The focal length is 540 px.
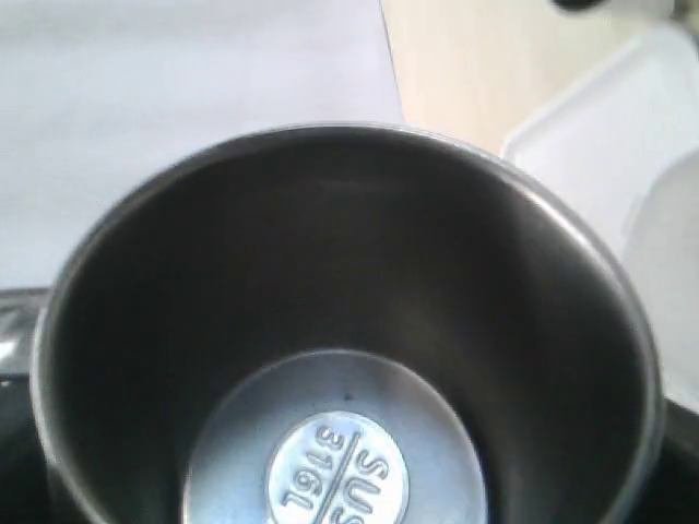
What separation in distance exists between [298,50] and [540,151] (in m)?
0.361

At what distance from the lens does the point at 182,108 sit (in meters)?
0.625

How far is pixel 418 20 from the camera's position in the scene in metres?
0.621

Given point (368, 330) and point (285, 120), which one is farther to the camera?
point (285, 120)

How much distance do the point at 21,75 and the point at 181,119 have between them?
0.167 m

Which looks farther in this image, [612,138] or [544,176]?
[544,176]

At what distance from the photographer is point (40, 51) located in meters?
0.590

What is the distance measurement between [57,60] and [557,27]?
511 mm

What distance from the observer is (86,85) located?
598mm

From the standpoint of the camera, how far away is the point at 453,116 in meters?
0.576

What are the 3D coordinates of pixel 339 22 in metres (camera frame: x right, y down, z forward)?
(-0.011, -0.284, 0.714)

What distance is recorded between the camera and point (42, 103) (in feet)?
1.903

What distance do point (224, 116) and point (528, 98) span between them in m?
0.349

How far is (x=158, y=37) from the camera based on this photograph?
634mm

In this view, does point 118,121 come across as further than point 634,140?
Yes

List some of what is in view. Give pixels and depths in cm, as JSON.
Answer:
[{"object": "lifted steel mug", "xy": [350, 328], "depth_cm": 11.1}]

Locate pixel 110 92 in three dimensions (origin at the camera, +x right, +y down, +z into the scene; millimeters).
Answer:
(-264, -162, 604)

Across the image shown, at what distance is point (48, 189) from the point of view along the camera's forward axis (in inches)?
22.22
